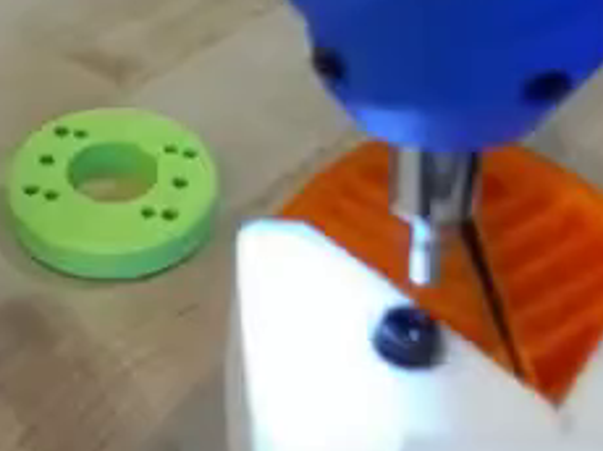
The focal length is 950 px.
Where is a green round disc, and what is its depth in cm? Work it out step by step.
Location: (114, 169)
Endpoints: (6, 194), (216, 194)
Size in the image = 216 - 6 = 210 px
Actual size ≈ 8.5 cm
Distance = focal length · actual size / size in the image = 950 · 8.5 / 210 = 38.5 cm
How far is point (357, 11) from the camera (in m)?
0.105
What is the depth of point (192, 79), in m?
0.481
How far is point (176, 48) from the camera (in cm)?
50.3
